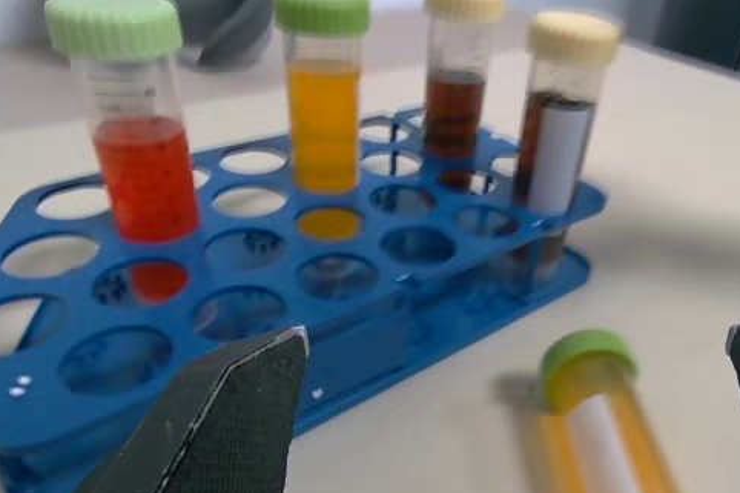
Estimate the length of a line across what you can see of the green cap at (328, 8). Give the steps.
Physical size ≈ 3.6 cm
Edge pixels: (275, 8), (369, 8)
Size in pixels = 369 − 275 = 94 px
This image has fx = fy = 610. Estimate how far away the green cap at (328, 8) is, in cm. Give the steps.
Depth = focal length × physical size / size in pixels = 610 × 3.6 / 94 = 23.4 cm
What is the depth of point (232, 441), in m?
0.072
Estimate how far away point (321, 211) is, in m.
0.269
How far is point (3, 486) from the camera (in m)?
0.184
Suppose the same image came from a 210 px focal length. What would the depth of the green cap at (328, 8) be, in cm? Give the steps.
Depth = focal length × physical size / size in pixels = 210 × 3.6 / 94 = 8.0 cm
